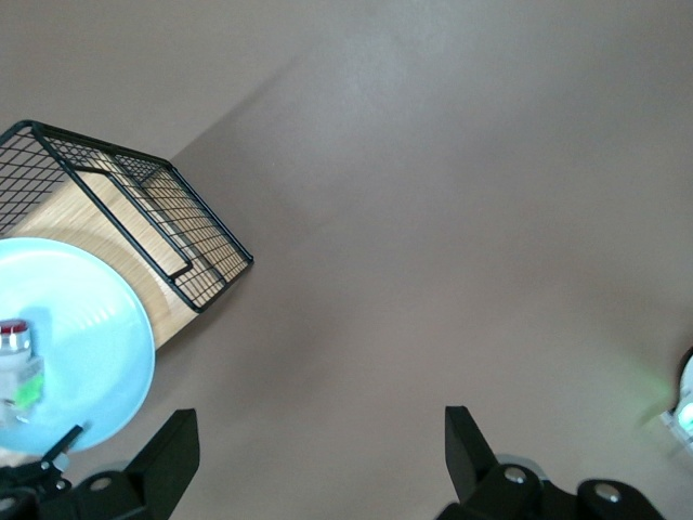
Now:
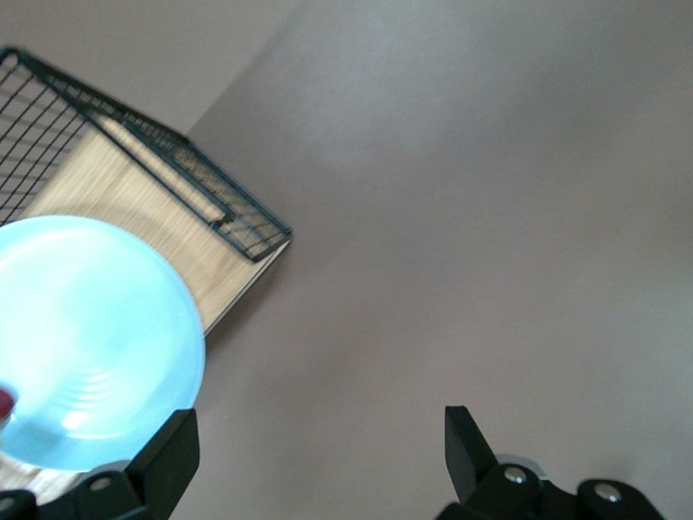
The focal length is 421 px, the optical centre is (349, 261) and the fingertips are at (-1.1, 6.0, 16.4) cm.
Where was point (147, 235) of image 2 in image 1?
[119, 262]
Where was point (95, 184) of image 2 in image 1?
[81, 213]
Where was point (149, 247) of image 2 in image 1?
[117, 273]
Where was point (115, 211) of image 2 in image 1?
[94, 238]
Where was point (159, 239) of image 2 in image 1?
[129, 267]
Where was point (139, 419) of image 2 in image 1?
[91, 415]
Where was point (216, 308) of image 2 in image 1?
[170, 330]
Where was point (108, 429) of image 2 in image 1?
[65, 419]
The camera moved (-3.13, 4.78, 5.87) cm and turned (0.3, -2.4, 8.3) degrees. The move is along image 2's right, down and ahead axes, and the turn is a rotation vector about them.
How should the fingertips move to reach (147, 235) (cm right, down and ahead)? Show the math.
In image 1: (119, 262)
Lens distortion: small
Corrected for the turn = (119, 262) rotated by (-0.3, 2.4, -8.3) degrees = (144, 295)
Parallax in y = 295 - 235 = 60 px
Pixels from centre = 295 - 261 = 34 px
Depth = (focal length * move down - pixels from centre * move ahead) / parallax = (421 * 4.78 - 34 * 5.87) / 60 = (2012.38 - 199.58) / 60 = 1812.8 / 60 = 30.2 cm
Right of the camera = (x - centre x) * depth / focal length = (147 - 349) * 30.2 / 421 = -14.5 cm
Down from the camera = (y - centre y) * depth / focal length = (235 - 261) * 30.2 / 421 = -1.9 cm
From the fingertips = (right, down, depth) - fingertips = (-14.5, -1.9, 30.2) - (-1.1, 6.0, 16.4) = (-13.4, -7.9, 13.8) cm
Is that point where the fingertips would close? no
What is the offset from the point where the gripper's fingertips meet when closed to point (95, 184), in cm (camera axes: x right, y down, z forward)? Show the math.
In image 1: (81, 213)
Lens distortion: small
Corrected for the turn = (81, 213) rotated by (-0.3, 2.4, -8.3) degrees = (101, 253)
Parallax in y = 253 - 184 = 69 px
Pixels from centre = 253 - 261 = -8 px
Depth = (focal length * move down - pixels from centre * move ahead) / parallax = (421 * 4.78 - (-8) * 5.87) / 69 = (2012.38 - (-46.96)) / 69 = 2059.34 / 69 = 29.8 cm
Right of the camera ≈ -18.1 cm
Down from the camera ≈ -5.5 cm
From the fingertips = (right, down, depth) - fingertips = (-18.1, -5.5, 29.8) - (-1.1, 6.0, 16.4) = (-17.0, -11.5, 13.4) cm
Is that point where the fingertips would close? no
